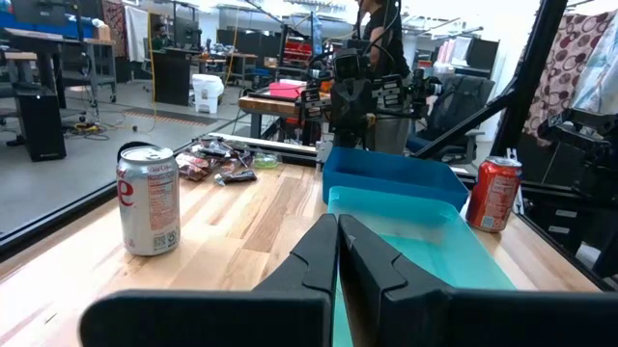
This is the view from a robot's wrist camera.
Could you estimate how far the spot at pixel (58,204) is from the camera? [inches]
85.0

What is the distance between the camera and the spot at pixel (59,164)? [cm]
279.5

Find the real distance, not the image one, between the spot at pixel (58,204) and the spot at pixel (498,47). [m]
4.988

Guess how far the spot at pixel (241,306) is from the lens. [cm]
3.5

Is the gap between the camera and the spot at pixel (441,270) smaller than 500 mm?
Yep.

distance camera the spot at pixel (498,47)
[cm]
405.0

